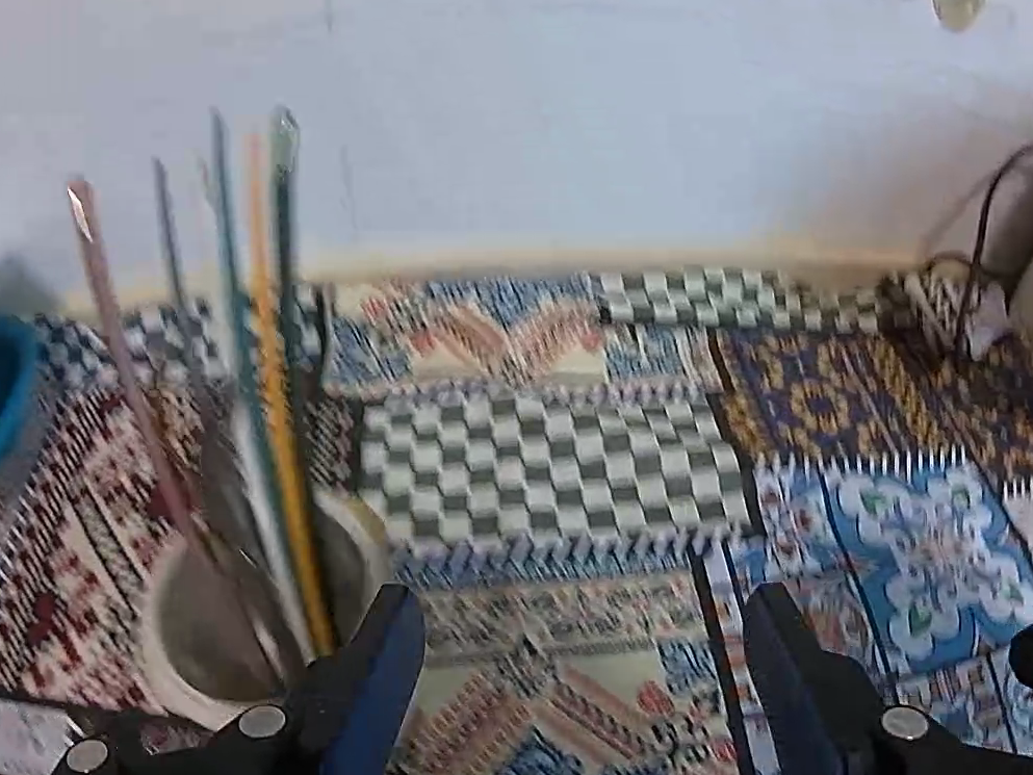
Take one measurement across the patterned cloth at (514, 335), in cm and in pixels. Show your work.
Real size ≈ 24.0 cm
Opposite edges: (330, 335), (700, 335)
Apparent size = 700 - 330 = 370 px
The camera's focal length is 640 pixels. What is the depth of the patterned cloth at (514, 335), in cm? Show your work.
Distance from the camera = focal length * real size / apparent size = 640 * 24.0 / 370 = 41.5 cm
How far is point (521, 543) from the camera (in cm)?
30.9
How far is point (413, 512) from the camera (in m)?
0.315
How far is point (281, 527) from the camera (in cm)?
20.4
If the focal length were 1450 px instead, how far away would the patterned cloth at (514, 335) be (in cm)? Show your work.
Distance from the camera = focal length * real size / apparent size = 1450 * 24.0 / 370 = 94.1 cm
